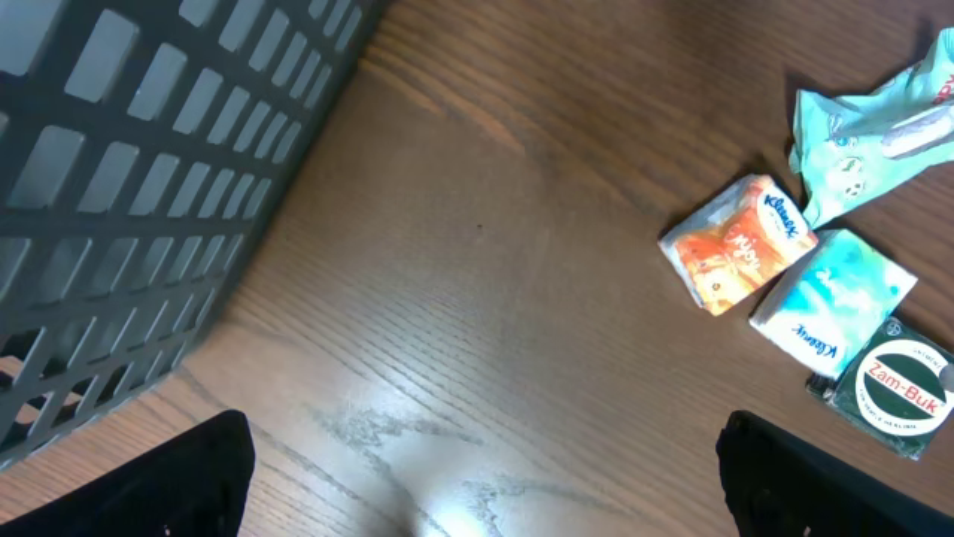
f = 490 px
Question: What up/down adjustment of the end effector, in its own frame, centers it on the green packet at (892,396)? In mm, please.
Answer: down: 115

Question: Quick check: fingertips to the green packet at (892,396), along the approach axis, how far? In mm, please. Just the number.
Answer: 147

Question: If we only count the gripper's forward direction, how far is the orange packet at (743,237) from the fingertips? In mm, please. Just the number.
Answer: 182

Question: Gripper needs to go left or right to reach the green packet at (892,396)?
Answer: right

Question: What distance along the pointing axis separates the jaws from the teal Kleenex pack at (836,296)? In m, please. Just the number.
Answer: 0.168

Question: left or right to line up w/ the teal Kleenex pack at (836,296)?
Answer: right

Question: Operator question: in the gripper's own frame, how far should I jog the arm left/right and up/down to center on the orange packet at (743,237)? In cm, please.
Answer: right: 14.9 / down: 3.1

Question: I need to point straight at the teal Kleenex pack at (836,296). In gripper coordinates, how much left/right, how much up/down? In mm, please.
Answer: right: 203 / down: 61

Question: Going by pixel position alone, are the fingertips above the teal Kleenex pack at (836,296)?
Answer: no

